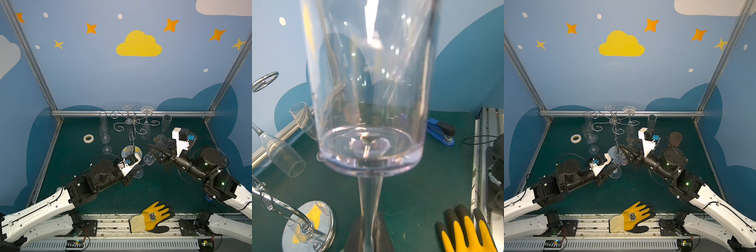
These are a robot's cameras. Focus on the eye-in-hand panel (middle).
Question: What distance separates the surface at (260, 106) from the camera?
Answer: 52 cm or so.

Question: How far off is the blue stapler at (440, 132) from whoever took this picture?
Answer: Its depth is about 51 cm.

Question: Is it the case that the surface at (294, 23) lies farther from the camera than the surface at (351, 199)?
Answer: Yes.

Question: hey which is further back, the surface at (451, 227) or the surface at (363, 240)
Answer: The surface at (451, 227) is farther.

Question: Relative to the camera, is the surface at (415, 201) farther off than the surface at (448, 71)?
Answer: No.

